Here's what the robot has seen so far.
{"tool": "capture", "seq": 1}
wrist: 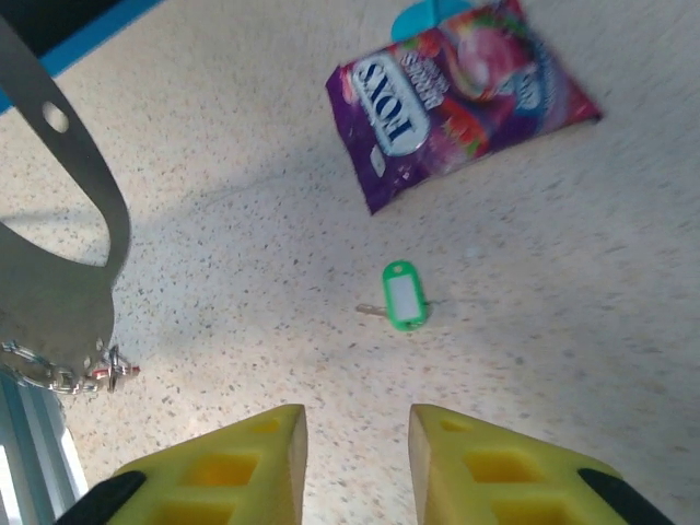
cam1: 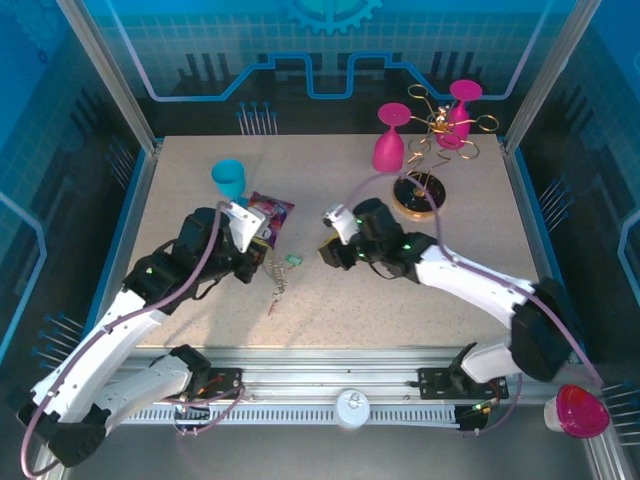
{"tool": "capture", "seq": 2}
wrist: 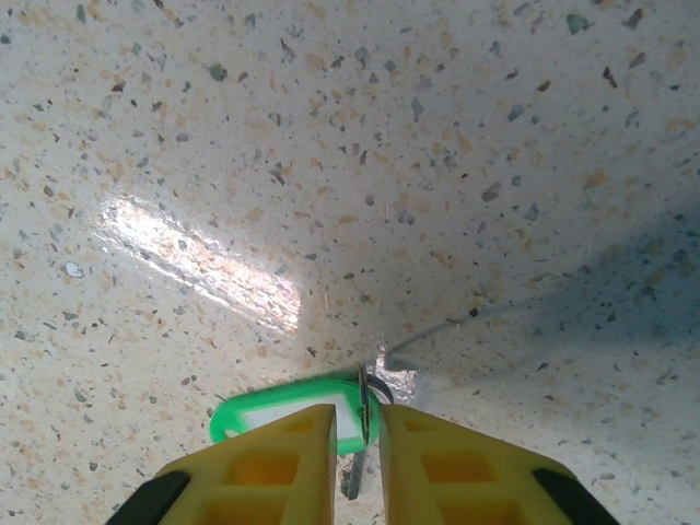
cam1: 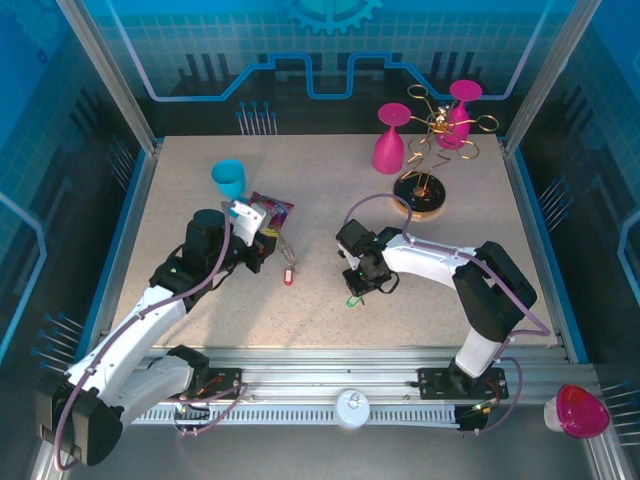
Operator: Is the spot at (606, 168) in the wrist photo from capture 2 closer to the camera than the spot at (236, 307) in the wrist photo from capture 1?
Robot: yes
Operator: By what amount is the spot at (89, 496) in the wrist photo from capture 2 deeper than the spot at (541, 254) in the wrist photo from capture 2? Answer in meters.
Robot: 0.04 m
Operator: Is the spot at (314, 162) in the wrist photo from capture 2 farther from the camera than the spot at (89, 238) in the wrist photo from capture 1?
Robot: no
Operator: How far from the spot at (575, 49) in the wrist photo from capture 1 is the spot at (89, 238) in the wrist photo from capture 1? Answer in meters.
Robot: 0.41 m
